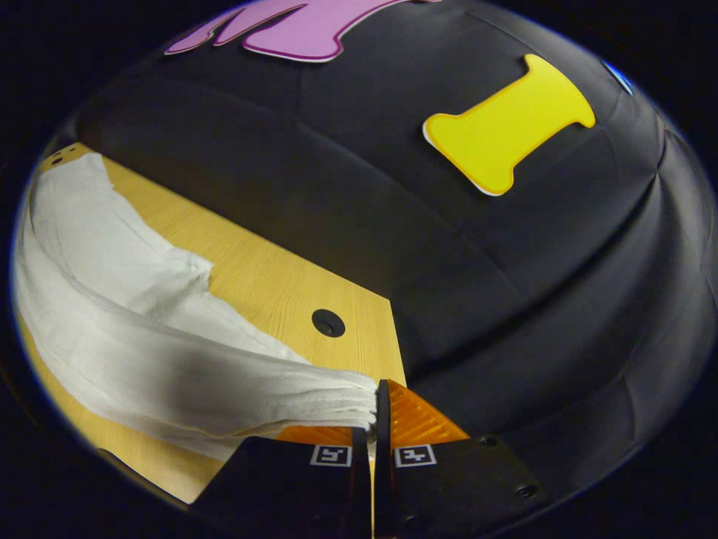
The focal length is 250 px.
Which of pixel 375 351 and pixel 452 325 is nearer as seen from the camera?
pixel 375 351

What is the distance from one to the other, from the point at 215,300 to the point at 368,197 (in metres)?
0.267

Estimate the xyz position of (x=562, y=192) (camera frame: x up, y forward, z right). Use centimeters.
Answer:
(16.1, 29.0, 35.8)

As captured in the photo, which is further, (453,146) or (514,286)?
(514,286)

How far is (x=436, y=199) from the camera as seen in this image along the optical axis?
341 mm

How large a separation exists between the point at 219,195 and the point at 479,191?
0.431m

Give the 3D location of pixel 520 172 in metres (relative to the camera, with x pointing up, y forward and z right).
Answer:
(0.175, 0.284, 0.251)

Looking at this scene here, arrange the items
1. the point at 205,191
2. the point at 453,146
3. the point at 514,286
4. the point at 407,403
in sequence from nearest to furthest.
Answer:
the point at 407,403 → the point at 453,146 → the point at 205,191 → the point at 514,286

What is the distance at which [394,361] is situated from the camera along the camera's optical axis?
0.351 m

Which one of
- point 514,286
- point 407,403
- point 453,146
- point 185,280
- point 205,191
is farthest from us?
point 514,286

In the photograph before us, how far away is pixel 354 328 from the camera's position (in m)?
0.372

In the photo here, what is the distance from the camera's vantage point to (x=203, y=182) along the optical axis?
0.327m

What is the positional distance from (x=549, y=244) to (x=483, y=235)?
161 millimetres

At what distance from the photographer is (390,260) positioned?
44.1 centimetres

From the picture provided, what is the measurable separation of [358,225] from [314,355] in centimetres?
23.8

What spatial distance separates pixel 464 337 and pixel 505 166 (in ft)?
1.297

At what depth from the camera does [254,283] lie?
0.323m

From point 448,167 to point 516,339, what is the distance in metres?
0.388

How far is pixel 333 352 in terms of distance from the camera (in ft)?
0.982

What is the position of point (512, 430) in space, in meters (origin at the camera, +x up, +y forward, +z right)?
(-0.405, 0.330, 0.337)

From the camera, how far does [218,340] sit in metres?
0.210

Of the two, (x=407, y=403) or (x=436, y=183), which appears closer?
(x=407, y=403)

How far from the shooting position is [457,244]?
402mm
